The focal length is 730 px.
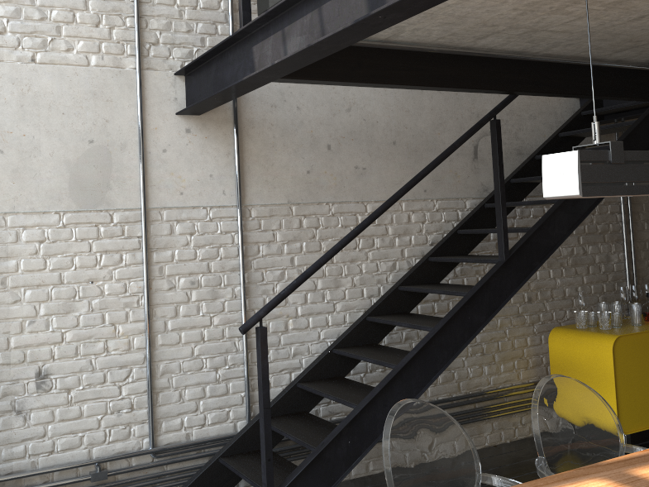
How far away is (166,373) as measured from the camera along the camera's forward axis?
13.5 ft

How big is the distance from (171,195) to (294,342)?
1171mm

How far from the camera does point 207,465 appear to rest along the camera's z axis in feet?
13.2

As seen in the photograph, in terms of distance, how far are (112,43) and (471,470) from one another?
2.85m

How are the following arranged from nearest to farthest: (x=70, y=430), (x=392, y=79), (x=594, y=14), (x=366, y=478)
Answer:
(x=594, y=14), (x=392, y=79), (x=70, y=430), (x=366, y=478)

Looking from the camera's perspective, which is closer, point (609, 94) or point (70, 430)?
point (70, 430)

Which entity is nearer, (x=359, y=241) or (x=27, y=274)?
(x=27, y=274)

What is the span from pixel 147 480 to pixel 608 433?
2413mm

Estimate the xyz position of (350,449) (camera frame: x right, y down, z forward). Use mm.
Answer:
(125, 984, 3623)

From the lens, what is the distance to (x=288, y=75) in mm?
3327

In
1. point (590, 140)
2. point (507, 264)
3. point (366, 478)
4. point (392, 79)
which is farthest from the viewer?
point (590, 140)

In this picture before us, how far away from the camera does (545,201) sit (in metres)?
4.47

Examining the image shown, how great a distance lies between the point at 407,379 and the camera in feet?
12.4

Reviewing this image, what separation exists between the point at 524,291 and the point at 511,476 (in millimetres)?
1363

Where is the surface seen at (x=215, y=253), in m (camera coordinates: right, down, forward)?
(-0.63, 0.06, 4.25)

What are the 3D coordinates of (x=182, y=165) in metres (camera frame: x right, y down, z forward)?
(-0.81, -0.44, 4.15)

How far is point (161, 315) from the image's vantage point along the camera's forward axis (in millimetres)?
4101

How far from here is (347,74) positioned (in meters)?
3.48

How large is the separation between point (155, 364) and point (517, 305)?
8.78 ft

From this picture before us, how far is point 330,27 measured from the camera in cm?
268

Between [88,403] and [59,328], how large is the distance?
426mm

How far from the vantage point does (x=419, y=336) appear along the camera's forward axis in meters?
4.95

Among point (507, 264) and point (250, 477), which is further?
point (507, 264)
